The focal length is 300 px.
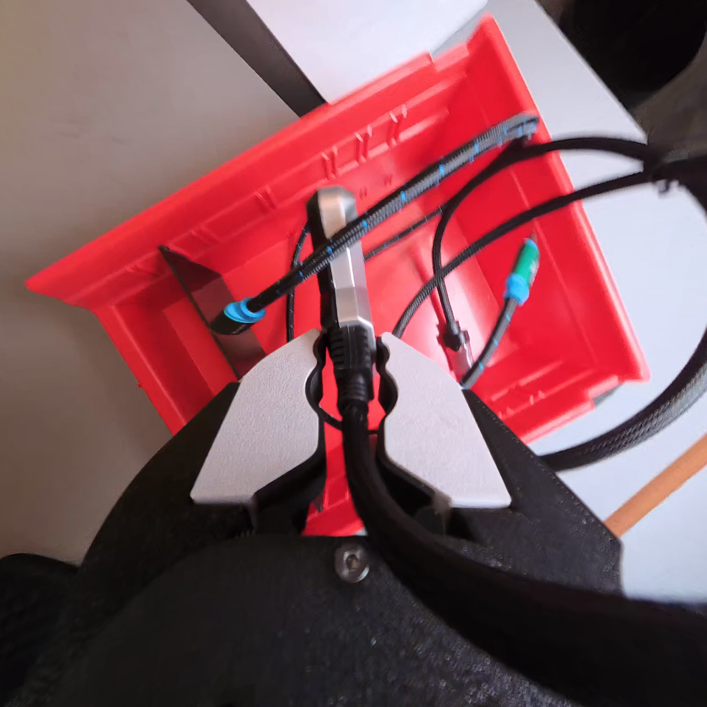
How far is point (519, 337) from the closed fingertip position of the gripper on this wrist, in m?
0.184

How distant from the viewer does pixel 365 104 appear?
15.6 cm

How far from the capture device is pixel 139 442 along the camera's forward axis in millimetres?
276

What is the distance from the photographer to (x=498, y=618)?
0.044m

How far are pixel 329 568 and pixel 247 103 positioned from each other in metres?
0.322

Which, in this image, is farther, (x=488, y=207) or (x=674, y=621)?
(x=488, y=207)

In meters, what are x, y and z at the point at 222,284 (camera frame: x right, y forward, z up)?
(-0.109, 0.247, 0.058)

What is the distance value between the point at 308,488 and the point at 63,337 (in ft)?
1.042

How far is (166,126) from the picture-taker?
0.807 ft

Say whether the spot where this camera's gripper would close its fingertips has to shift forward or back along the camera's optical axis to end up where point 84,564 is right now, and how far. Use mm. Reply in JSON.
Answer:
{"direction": "back", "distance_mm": 92}

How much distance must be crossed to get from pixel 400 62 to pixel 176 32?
181mm

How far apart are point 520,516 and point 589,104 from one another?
0.345 metres

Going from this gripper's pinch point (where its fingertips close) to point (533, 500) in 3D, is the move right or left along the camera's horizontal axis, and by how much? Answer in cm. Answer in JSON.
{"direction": "right", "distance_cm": 3.9}

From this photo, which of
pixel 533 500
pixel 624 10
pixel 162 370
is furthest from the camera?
pixel 624 10

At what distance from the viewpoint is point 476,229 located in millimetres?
238

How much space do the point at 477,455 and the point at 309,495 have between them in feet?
0.140

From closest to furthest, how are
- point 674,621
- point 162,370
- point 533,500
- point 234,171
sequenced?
point 674,621, point 533,500, point 234,171, point 162,370

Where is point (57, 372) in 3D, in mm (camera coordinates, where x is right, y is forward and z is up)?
(-268, 268, -17)

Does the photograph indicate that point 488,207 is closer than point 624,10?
Yes

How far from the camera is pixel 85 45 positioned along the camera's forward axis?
0.239 metres

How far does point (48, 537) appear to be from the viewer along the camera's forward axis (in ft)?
0.939

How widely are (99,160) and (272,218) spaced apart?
171mm

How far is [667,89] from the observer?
90.0cm

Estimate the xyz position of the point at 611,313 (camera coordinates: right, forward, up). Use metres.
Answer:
(0.145, 0.167, 0.022)

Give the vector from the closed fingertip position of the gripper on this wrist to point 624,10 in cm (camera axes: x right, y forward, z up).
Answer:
(76.5, 69.2, 95.8)

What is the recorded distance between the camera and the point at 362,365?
9.7cm

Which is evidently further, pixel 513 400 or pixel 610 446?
pixel 513 400
